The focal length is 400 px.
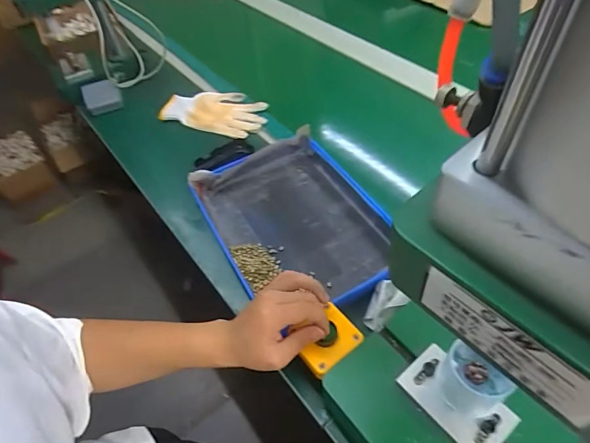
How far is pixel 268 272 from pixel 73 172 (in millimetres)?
1571

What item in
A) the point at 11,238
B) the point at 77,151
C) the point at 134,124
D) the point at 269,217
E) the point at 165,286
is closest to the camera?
the point at 269,217

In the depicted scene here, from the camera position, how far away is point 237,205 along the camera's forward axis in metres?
0.666

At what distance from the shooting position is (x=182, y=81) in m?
0.933

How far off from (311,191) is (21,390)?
479mm

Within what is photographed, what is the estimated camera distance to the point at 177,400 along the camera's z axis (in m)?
1.176

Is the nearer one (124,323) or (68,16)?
(124,323)

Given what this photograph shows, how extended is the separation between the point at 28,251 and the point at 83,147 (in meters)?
0.515

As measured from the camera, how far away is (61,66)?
0.951 metres

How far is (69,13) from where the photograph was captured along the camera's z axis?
43.51 inches

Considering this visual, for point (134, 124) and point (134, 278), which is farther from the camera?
point (134, 278)

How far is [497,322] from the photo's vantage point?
157mm

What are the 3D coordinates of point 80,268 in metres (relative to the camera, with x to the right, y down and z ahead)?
(-0.847, 0.185, 1.564)

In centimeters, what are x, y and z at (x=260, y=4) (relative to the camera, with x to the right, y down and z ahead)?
(-10.7, -67.4, 123.0)

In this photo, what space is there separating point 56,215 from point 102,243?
0.368 m

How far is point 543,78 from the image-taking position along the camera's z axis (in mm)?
121

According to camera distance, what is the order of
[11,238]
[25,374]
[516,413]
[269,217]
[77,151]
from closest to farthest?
[25,374] → [516,413] → [269,217] → [11,238] → [77,151]

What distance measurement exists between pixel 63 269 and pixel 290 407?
1047 mm

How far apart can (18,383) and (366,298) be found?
0.395 metres

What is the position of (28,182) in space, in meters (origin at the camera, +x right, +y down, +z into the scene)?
(-1.210, -0.177, 1.795)

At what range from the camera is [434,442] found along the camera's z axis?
0.373 m

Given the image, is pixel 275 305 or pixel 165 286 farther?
pixel 165 286

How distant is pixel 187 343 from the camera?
0.469 m
